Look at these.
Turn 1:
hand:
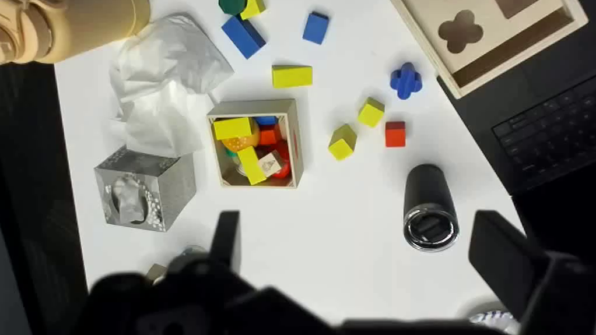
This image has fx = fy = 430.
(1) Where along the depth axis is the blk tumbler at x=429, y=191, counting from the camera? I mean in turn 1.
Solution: 602 mm
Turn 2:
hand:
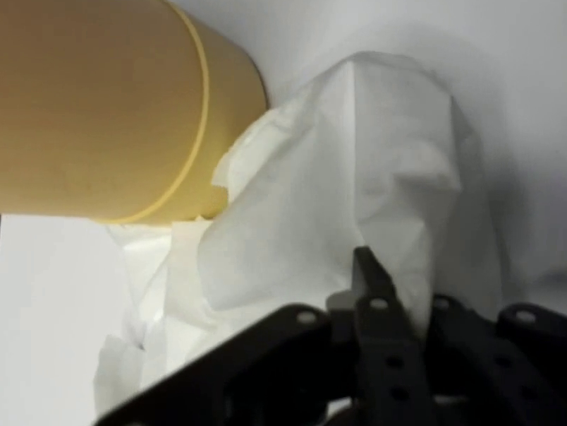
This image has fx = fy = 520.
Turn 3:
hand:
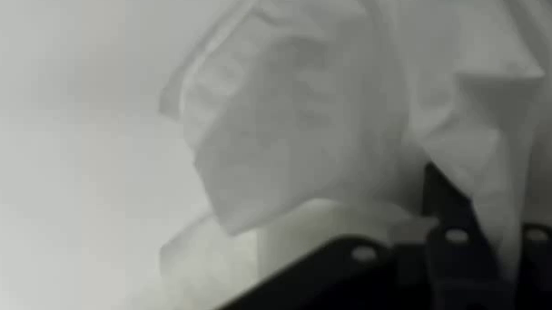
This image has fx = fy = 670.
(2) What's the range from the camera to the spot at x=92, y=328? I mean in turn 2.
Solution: 284 mm
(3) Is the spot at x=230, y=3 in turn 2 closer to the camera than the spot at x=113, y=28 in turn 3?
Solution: No
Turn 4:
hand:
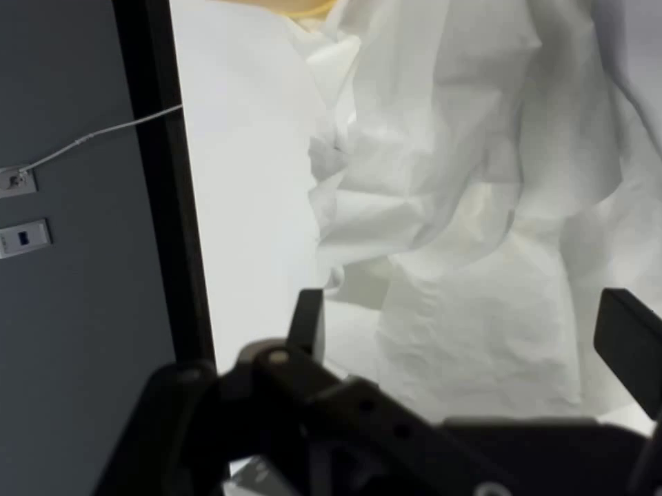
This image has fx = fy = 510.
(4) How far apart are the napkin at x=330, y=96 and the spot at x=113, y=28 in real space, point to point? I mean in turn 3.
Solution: 72 mm
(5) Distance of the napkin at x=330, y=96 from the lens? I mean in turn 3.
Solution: 160 mm
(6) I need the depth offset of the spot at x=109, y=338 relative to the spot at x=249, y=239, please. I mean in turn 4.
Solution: 1041 mm
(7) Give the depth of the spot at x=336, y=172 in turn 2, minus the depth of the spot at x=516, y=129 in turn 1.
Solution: -479 mm
